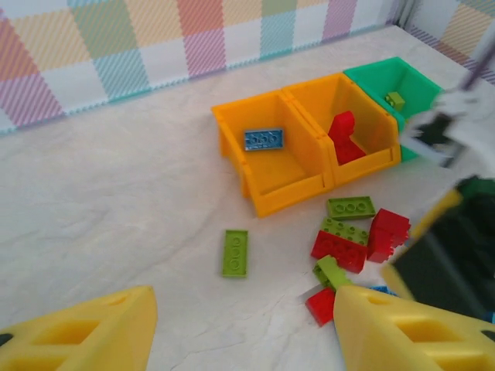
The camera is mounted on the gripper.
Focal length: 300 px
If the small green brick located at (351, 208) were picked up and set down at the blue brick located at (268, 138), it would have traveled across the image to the left.
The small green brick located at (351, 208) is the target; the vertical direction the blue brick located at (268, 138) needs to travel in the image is down.
